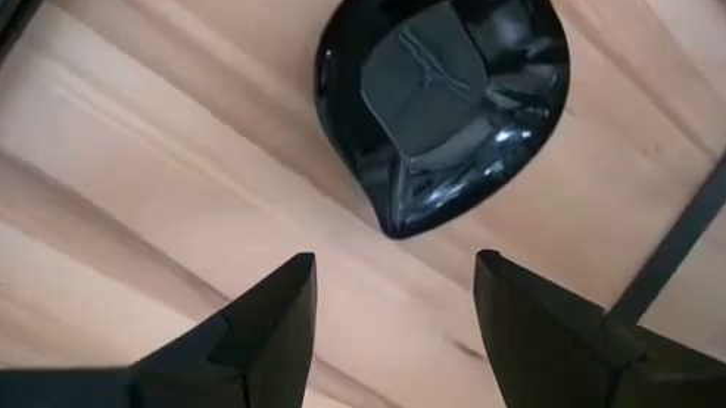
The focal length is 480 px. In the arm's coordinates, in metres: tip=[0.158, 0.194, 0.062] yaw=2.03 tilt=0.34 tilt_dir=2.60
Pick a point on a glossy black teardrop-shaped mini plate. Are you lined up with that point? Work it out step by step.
Glossy black teardrop-shaped mini plate: at (445, 62)
Going straight down, the gripper lands at: (330, 215)
Gap right in the image ≈ 0.027 m
Gap up in the image ≈ 0.052 m
Image right, in the arm's axes = (cos(yaw), sin(yaw)) = (cos(2.03), sin(2.03)) = (-0.443, 0.896)
Image up, in the arm's axes = (-sin(yaw), cos(yaw)) = (-0.896, -0.443)
Move = gap right × image right + gap up × image up = 0.027 × (-0.443, 0.896) + 0.052 × (-0.896, -0.443) = (-0.059, 0.001) m
Goal = tip + move = (0.158, 0.194) + (-0.059, 0.001) = (0.099, 0.195) m
Distance to move = √((-0.059)² + 0.001²) = 0.059 m
Lined up (within 0.02 m)? 0.059 ≥ 0.02, so no
